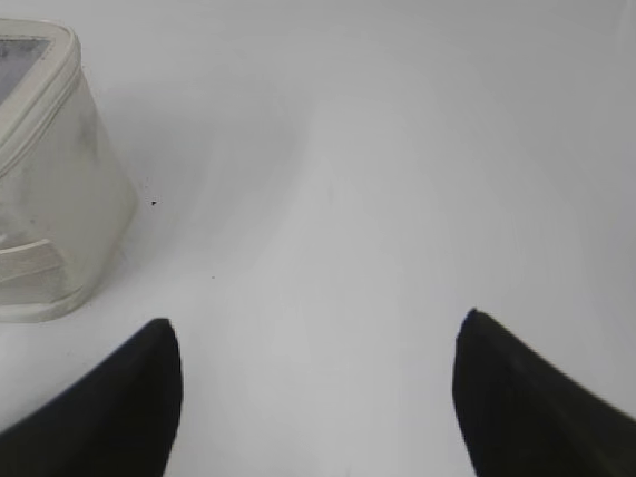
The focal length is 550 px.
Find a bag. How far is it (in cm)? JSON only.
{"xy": [33, 188], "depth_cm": 29.6}
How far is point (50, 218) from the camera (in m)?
0.314
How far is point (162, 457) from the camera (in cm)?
10.8
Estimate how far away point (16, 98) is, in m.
0.289
